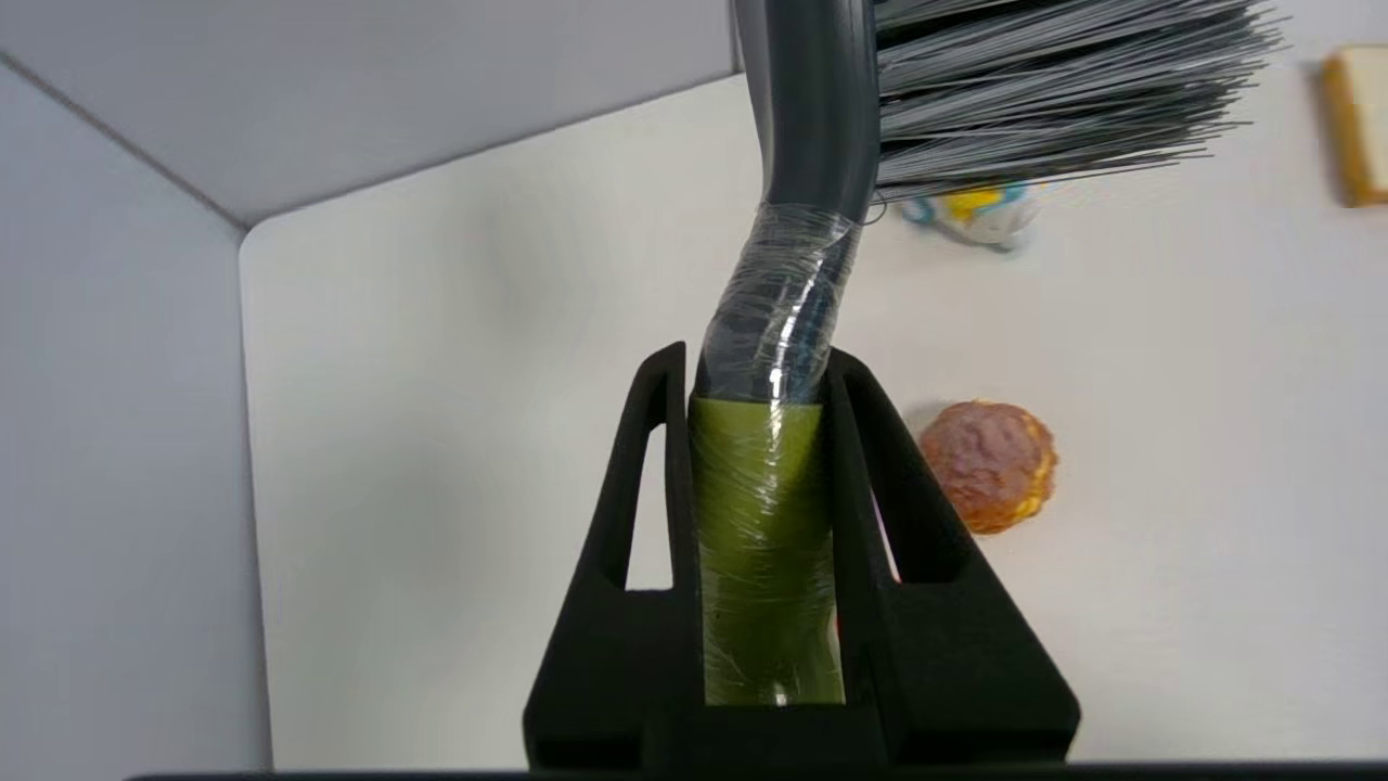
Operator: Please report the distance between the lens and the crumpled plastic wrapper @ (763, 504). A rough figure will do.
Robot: 10 centimetres
